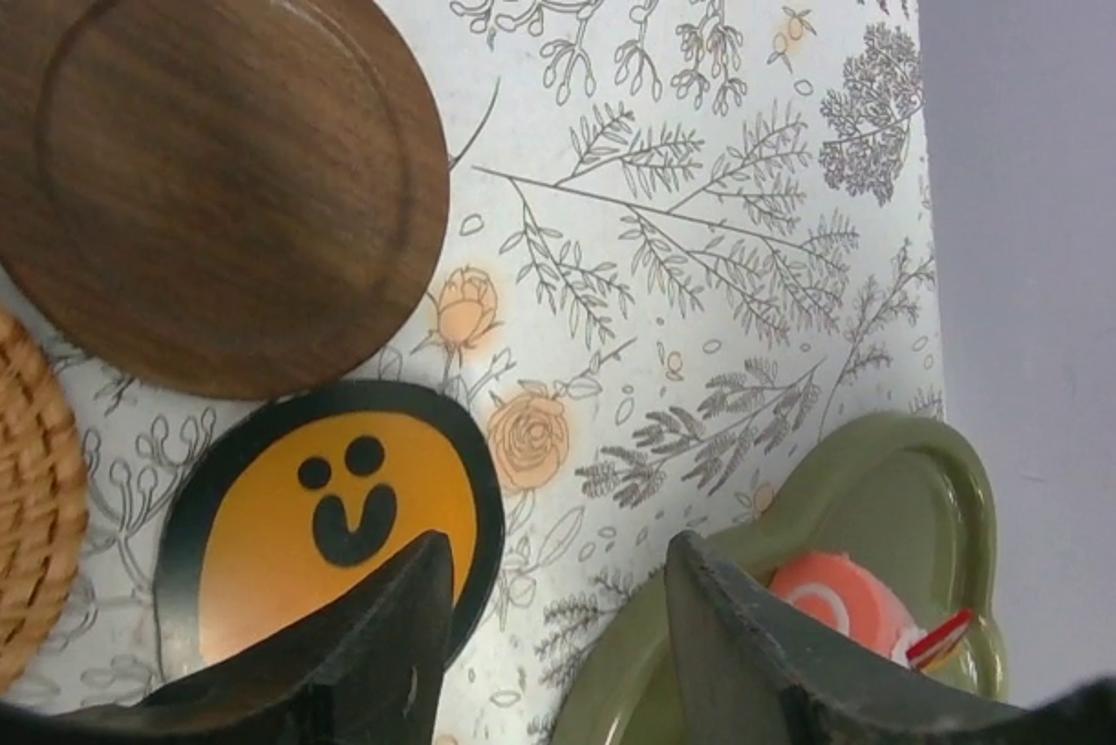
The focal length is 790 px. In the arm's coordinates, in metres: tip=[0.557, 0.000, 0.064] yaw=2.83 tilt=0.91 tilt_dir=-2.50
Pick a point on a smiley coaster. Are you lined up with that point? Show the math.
Smiley coaster: at (352, 467)
Where the gripper would land if lowered straight down: (424, 491)
Gap right in the picture: about -0.017 m
Gap up in the picture: about 0.008 m
Picture right, in the arm's axes = (cos(yaw), sin(yaw)) = (cos(2.83), sin(2.83)) = (-0.952, 0.307)
Picture up, in the arm's axes = (-sin(yaw), cos(yaw)) = (-0.307, -0.952)
Move = gap right * picture right + gap up * picture up = -0.017 * (-0.952, 0.307) + 0.008 * (-0.307, -0.952) = (0.014, -0.013) m
Target = tip + move = (0.557, 0.000) + (0.014, -0.013) = (0.571, -0.013) m
Length of the move = sqrt(0.014^2 + (-0.013)^2) = 0.019 m
Lined up (within 0.02 m)? 0.019 < 0.02, so yes
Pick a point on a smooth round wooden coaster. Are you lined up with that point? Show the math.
Smooth round wooden coaster: at (202, 145)
Where the gripper would land if lowered straight down: (424, 491)
Gap right in the picture: about -0.046 m
Gap up in the picture: about 0.074 m
Picture right, in the arm's axes = (cos(yaw), sin(yaw)) = (cos(2.83), sin(2.83)) = (-0.952, 0.307)
Picture up, in the arm's axes = (-sin(yaw), cos(yaw)) = (-0.307, -0.952)
Move = gap right * picture right + gap up * picture up = -0.046 * (-0.952, 0.307) + 0.074 * (-0.307, -0.952) = (0.021, -0.085) m
Target = tip + move = (0.557, 0.000) + (0.021, -0.085) = (0.578, -0.085) m
Length of the move = sqrt(0.021^2 + (-0.085)^2) = 0.088 m
Lined up (within 0.02 m)? 0.088 >= 0.02, so no
